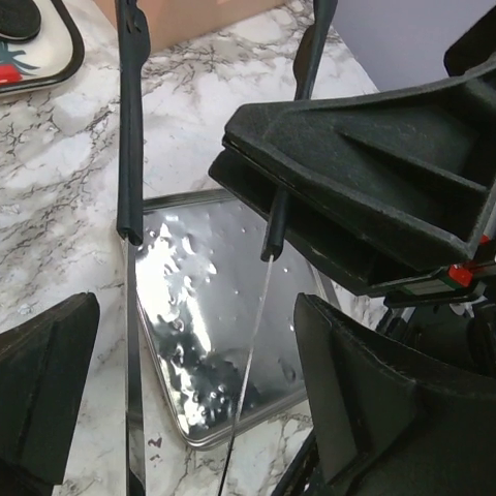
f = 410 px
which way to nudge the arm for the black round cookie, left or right Left.
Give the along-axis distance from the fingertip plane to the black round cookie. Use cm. 24.1 cm.
